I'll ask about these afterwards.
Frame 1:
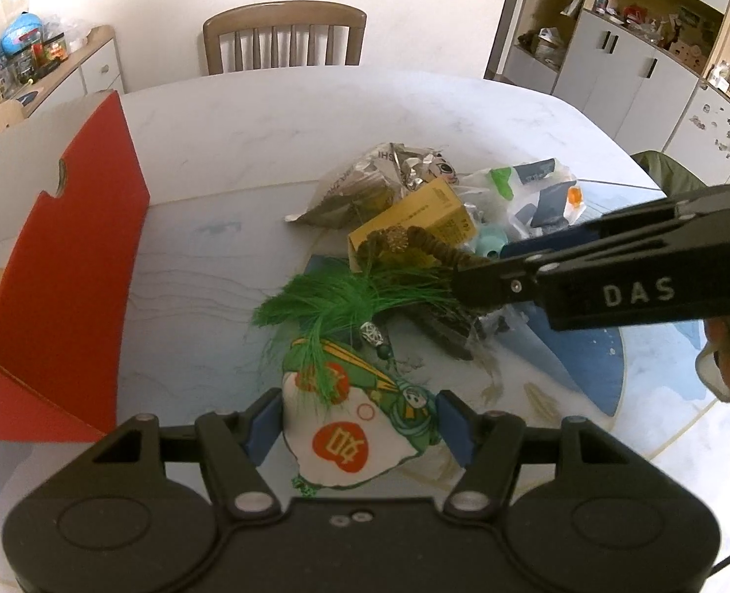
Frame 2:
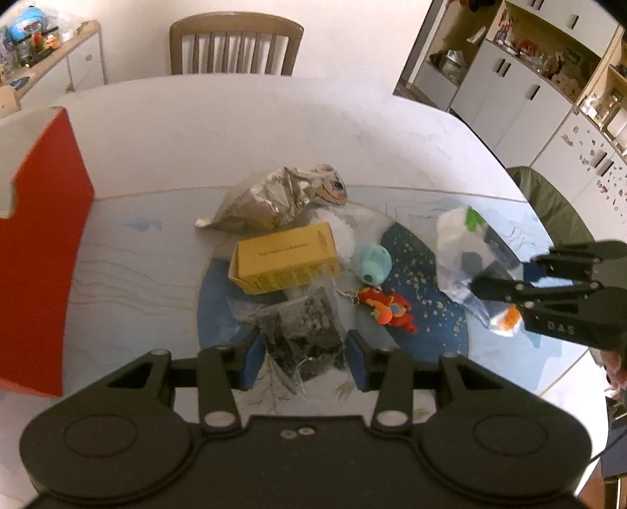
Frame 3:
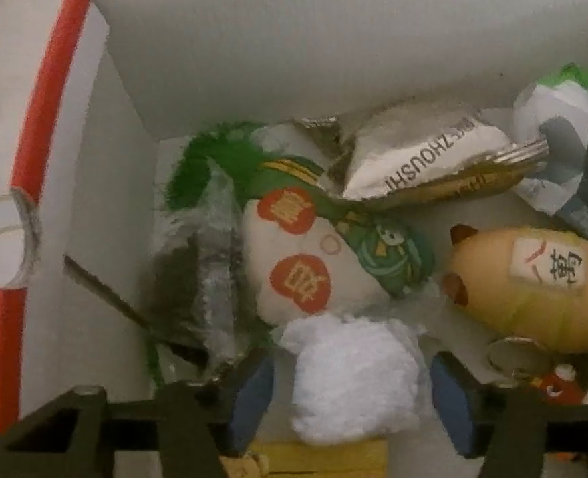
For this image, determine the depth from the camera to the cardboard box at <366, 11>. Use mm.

186 millimetres

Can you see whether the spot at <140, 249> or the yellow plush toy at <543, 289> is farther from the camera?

The spot at <140, 249>

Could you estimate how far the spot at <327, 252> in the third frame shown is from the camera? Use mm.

175 millimetres

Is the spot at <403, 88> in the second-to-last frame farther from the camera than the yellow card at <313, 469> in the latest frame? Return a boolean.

True

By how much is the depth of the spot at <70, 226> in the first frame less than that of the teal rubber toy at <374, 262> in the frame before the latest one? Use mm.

96 millimetres

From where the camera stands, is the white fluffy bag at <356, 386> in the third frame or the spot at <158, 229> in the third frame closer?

The white fluffy bag at <356, 386> in the third frame

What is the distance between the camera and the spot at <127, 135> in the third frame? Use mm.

205 millimetres

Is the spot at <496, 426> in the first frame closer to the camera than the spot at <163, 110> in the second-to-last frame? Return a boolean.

True

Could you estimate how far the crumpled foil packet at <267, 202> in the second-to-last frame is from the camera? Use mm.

199 millimetres

